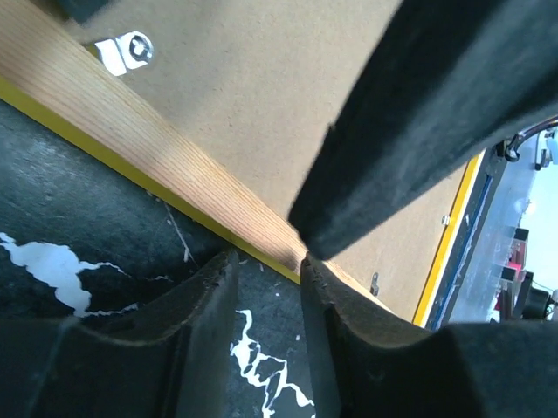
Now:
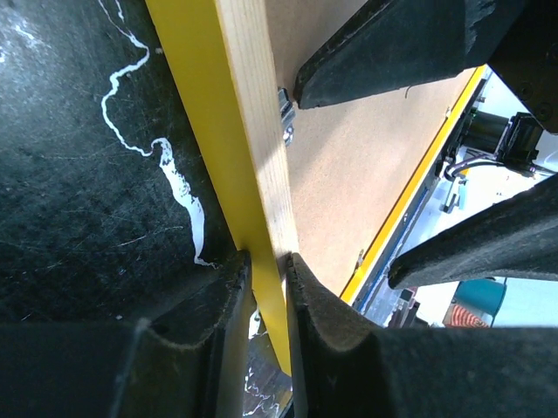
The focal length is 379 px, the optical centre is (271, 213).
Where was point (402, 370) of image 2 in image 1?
on the gripper
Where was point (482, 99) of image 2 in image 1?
hidden
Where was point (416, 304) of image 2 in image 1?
[529, 275]
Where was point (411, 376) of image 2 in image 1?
on the gripper
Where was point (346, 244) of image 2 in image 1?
hidden
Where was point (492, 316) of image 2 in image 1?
out of view
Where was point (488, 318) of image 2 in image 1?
out of view
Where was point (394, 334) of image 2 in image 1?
on the gripper
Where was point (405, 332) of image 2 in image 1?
on the gripper
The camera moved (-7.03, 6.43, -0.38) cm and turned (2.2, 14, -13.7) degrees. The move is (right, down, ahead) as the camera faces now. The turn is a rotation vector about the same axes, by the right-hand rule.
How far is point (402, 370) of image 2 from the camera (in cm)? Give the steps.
Same point in image 1: it moves with the camera, so can't triangulate
Depth ≈ 3.1 cm
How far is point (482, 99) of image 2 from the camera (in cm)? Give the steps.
Same point in image 1: hidden, so can't triangulate
Depth ≈ 64.1 cm
